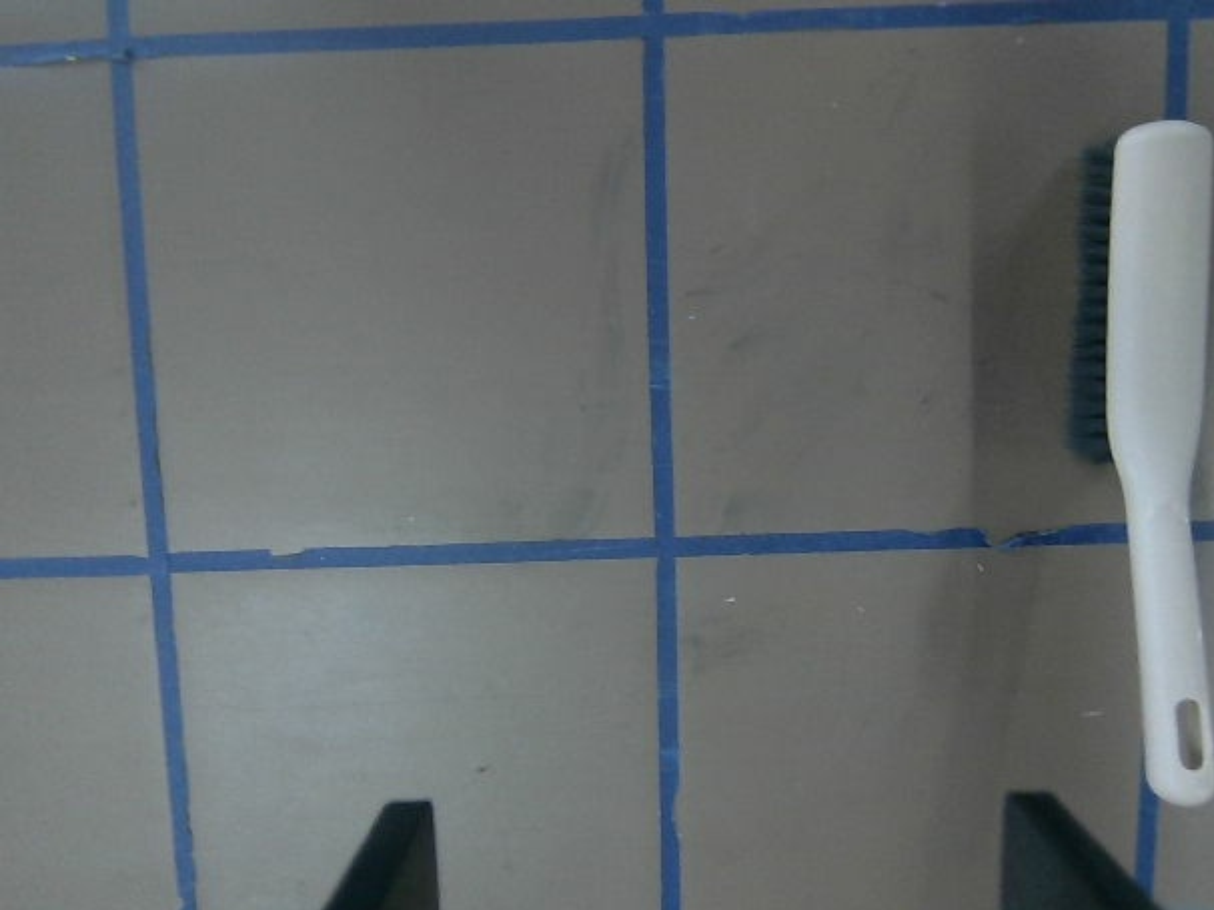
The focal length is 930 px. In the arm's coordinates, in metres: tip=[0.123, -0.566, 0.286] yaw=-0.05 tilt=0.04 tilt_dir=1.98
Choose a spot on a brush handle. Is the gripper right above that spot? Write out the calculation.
Brush handle: pixel (1158, 231)
Where the gripper would land: (682, 565)
Offset right in the picture ≈ 0.195 m
Offset up in the picture ≈ 0.144 m
Picture right, in the arm's axes = (cos(yaw), sin(yaw)) = (cos(-0.05), sin(-0.05)) = (0.999, -0.050)
Picture up, in the arm's axes = (-sin(yaw), cos(yaw)) = (0.050, 0.999)
Move = offset right · picture right + offset up · picture up = 0.195 · (0.999, -0.050) + 0.144 · (0.050, 0.999) = (0.202, 0.134) m
New position = tip + move = (0.123, -0.566) + (0.202, 0.134) = (0.325, -0.432) m
Distance to move = √(0.202² + 0.134²) = 0.242 m
Lined up (within 0.02 m)? 0.242 ≥ 0.02, so no
